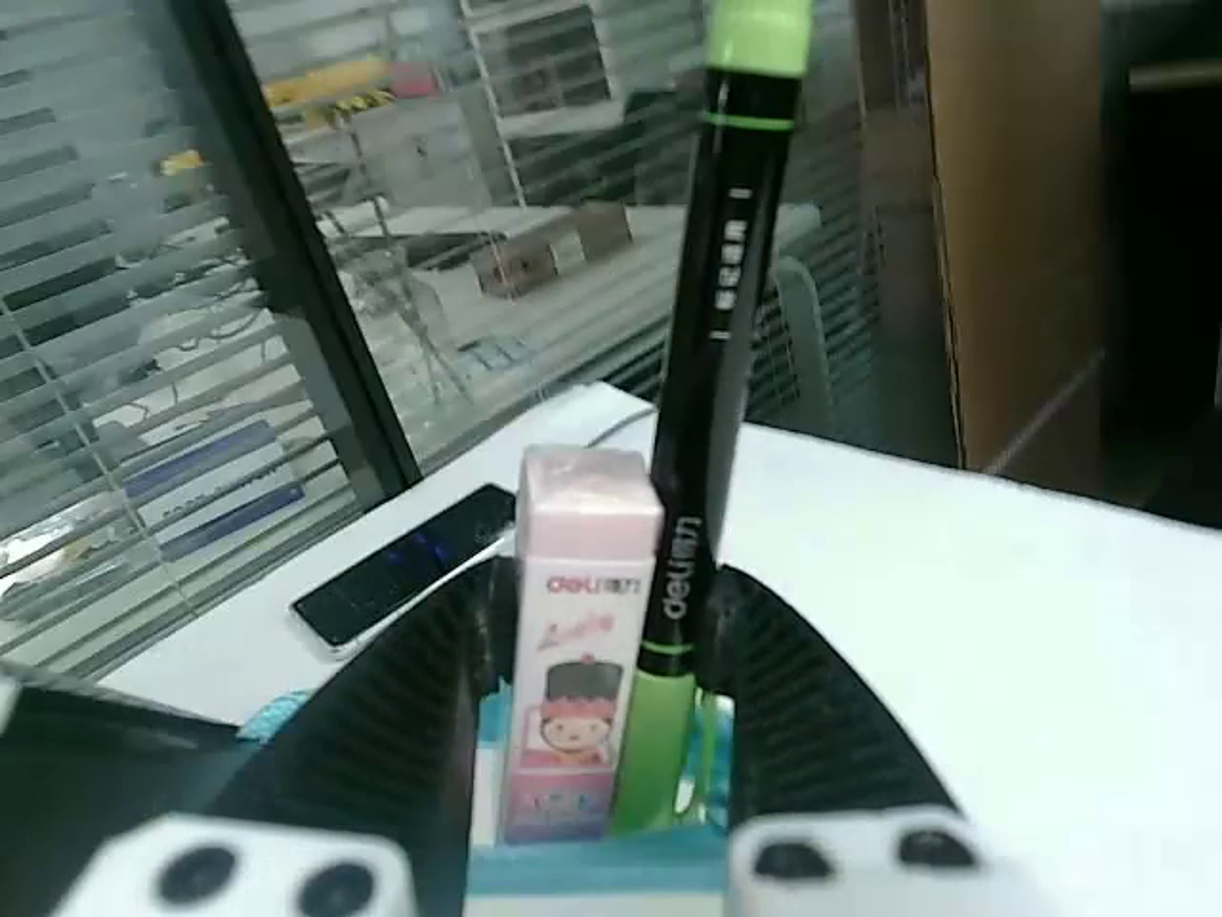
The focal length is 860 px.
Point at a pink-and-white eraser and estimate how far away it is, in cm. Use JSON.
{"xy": [575, 652], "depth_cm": 13.0}
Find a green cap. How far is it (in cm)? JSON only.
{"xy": [758, 35], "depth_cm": 10.2}
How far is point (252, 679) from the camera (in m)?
0.54
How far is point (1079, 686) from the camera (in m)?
0.39
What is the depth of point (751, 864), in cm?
7.6
